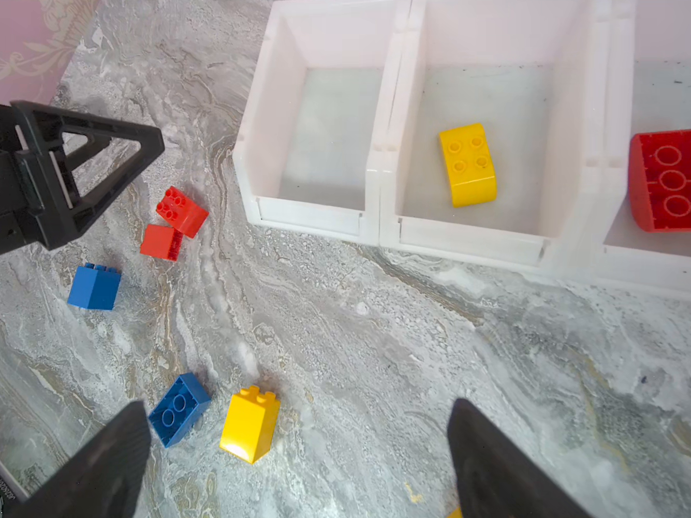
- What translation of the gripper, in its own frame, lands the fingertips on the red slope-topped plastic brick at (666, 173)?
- Right by 24.8 cm / up by 1.0 cm / forward by 15.4 cm
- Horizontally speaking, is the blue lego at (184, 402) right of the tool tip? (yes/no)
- No
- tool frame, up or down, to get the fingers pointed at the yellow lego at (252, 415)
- Down
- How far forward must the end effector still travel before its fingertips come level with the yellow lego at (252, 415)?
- ~12.0 cm
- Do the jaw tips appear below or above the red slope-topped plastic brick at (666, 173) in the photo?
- Below
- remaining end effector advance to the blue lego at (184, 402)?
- ~15.6 cm
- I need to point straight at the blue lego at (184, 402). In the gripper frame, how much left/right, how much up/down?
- Left by 10.0 cm / down by 19.6 cm
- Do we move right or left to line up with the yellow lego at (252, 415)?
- Left
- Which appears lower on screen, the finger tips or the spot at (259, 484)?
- The spot at (259, 484)
